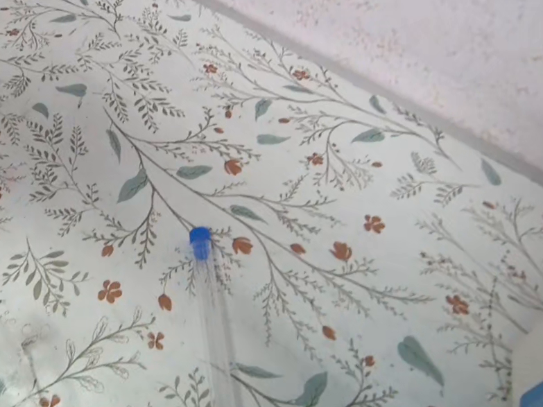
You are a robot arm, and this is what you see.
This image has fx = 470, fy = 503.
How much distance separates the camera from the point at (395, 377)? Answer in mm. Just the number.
335

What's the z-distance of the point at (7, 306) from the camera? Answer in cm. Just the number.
28.5

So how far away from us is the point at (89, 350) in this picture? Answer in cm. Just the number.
28.6

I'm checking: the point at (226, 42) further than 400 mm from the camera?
yes

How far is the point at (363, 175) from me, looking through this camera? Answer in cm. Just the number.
43.6

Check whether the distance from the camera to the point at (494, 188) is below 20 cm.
no

